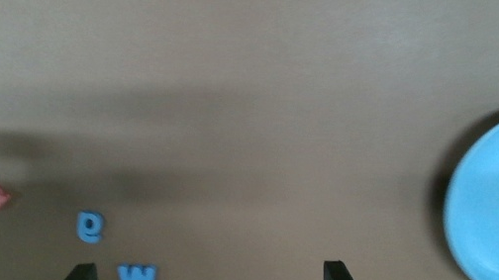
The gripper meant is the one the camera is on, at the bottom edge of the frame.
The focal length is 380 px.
<question>How far is the blue letter at (134, 275) from the tool's pointing line, up or down, in the wrist camera image?</question>
<answer>12.6 cm down</answer>
<question>How far apart are the fingertips and the blue plate at (497, 215)?</question>
<answer>about 33.3 cm</answer>
<question>Looking at this frame, should the TCP go left to align with the blue letter at (134, 275)?</question>
<answer>yes</answer>
<question>find the forward offset of the blue letter at (134, 275) from the fingertips along the gripper's pointing direction</question>
<answer>about 23.3 cm</answer>
